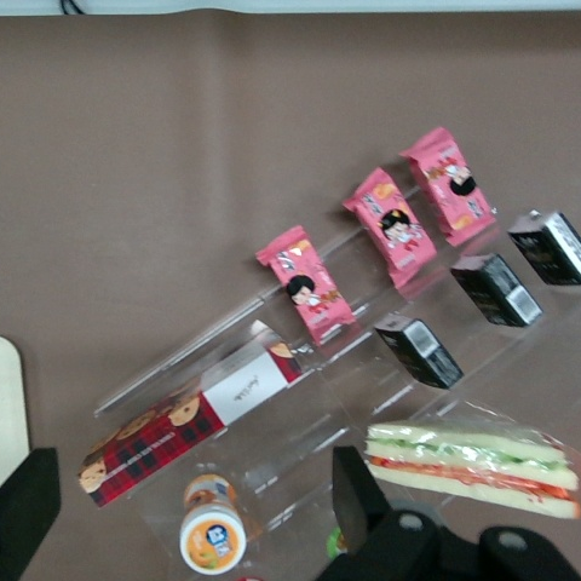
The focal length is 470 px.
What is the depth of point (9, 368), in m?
0.541
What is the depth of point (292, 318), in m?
0.558
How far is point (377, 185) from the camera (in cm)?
49.9
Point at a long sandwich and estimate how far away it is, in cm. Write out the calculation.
Position in the image: (516, 466)
Edge pixels: (469, 496), (484, 422)
Apparent size = √((484 - 469)² + (496 - 422)²) = 76 px
Physical size ≈ 5.9 cm
Distance from the camera = focal length · physical size / apparent size = 470 · 5.9 / 76 = 36.5 cm
